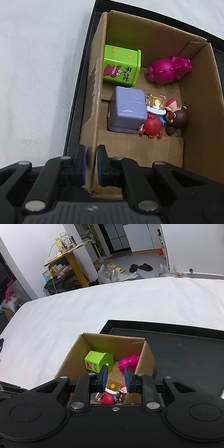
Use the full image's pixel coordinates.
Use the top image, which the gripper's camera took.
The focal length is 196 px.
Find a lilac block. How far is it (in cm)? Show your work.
Location: (128, 112)
Edges: (125, 133), (130, 88)
Size in pixels = sqrt((130 - 125)^2 + (133 - 88)^2) = 45 px
Physical size ≈ 5.6 cm
Distance from the camera = focal length * physical size / size in pixels = 196 * 5.6 / 45 = 24.4 cm
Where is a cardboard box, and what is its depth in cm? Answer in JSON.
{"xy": [202, 109], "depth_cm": 22.7}
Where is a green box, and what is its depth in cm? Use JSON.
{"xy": [122, 66], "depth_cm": 24.3}
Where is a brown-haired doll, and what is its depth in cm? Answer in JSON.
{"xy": [179, 118], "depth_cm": 24.9}
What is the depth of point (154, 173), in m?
0.09
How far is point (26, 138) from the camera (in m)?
0.25
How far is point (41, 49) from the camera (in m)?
0.31
